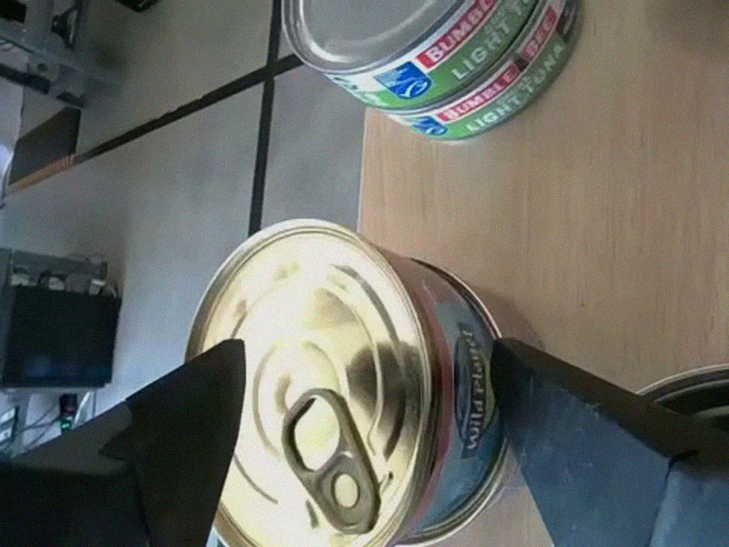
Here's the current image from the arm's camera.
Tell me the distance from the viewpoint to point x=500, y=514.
161 millimeters
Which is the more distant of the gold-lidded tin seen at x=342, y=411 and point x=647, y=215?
point x=647, y=215
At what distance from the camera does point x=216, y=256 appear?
1987 millimeters
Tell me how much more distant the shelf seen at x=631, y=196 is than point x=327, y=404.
48 millimeters
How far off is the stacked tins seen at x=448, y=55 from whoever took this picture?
146 millimeters
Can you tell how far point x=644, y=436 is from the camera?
66 millimeters
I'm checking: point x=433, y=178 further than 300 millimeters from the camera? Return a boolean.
false
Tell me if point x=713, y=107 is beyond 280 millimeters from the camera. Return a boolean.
false
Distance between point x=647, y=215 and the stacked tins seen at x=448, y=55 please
76 millimeters
